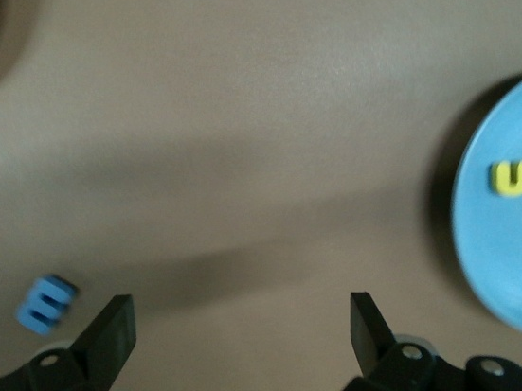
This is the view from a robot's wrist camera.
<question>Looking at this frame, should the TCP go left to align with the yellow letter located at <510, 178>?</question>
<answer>nope</answer>
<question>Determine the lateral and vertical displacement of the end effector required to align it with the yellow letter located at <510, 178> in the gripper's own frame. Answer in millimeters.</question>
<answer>right 186 mm, up 39 mm</answer>
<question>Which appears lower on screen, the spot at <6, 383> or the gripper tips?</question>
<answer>the spot at <6, 383></answer>
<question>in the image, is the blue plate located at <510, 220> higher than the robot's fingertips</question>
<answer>yep</answer>
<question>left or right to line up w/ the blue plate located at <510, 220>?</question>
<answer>right</answer>
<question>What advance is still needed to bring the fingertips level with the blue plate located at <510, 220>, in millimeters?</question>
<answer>about 101 mm</answer>
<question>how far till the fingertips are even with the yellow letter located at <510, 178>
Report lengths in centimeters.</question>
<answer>about 10.0 cm</answer>
